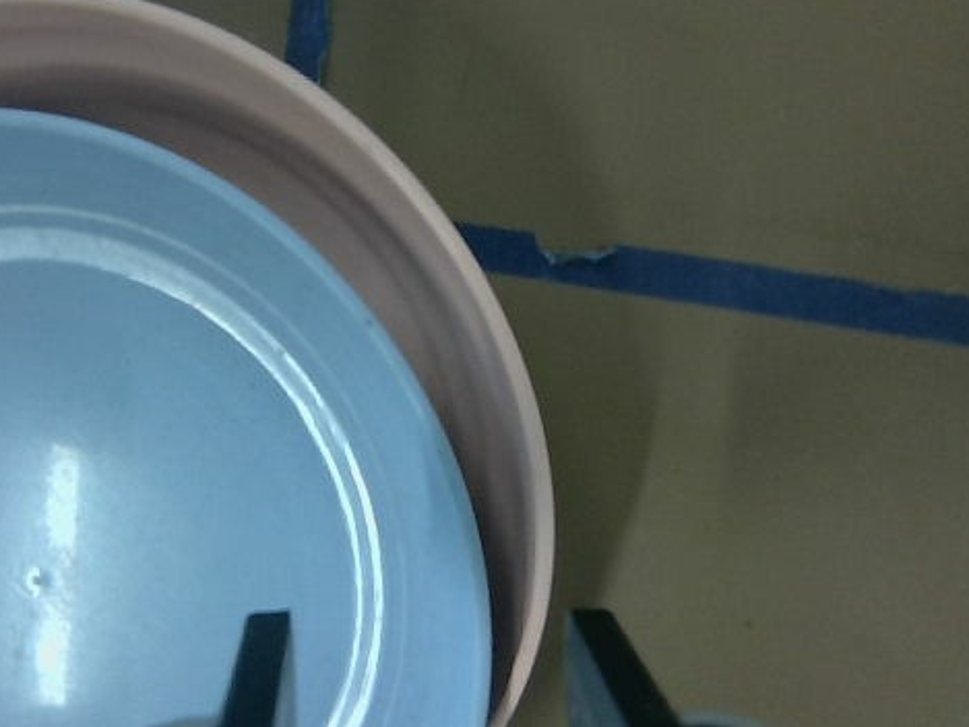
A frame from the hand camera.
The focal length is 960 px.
the blue plate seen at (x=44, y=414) in-plane TCP correction: 3.3 in left and 1.2 in up
jaw tips to the blue plate forward along the gripper's axis: 2.4 in
